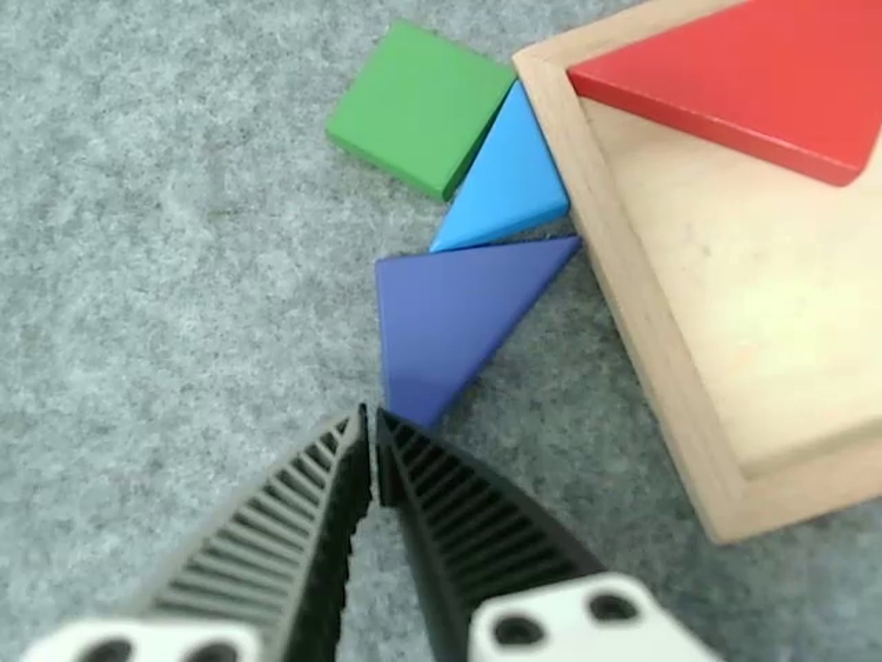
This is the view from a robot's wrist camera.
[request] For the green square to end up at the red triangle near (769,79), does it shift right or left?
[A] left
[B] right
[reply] B
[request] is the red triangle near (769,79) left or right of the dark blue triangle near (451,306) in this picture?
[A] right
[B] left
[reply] A
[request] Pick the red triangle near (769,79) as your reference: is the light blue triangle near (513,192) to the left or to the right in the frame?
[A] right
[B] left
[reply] B
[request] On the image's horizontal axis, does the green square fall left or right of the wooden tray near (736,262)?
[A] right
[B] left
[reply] B
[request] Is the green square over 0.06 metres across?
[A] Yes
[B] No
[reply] B
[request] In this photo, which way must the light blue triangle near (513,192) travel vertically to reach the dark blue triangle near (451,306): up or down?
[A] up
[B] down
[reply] B
